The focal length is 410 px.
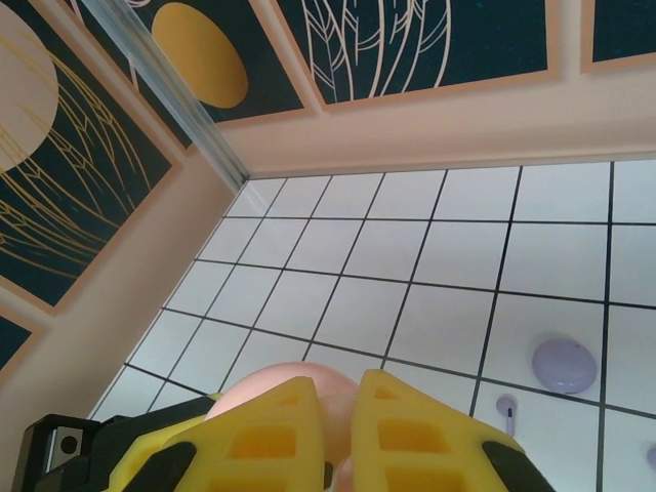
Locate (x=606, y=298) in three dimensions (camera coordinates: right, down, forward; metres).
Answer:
(0.268, 0.047, 0.386)

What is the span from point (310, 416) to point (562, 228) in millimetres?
469

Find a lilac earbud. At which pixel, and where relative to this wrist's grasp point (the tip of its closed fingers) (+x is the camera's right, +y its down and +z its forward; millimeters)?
(505, 407), offset (158, 107, 269)

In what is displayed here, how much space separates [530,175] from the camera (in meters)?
0.518

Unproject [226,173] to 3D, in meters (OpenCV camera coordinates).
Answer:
(-0.211, -0.158, 0.838)

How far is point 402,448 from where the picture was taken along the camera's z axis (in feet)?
0.235

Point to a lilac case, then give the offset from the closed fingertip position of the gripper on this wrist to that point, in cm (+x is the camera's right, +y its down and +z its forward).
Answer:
[564,364], offset (20.3, 6.4, 25.5)

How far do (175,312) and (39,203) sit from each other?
248 mm

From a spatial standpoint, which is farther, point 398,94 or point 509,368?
point 398,94

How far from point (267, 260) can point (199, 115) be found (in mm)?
331

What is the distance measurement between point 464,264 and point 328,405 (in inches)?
16.43

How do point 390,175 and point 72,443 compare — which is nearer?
point 72,443

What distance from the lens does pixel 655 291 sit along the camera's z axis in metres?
0.372

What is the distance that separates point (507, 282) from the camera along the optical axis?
43.9 centimetres

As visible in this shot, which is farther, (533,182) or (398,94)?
(398,94)

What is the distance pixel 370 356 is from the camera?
453mm

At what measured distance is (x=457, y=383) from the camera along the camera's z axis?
394 mm

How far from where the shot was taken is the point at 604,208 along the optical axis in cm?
44.6

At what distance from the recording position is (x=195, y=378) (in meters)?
0.541
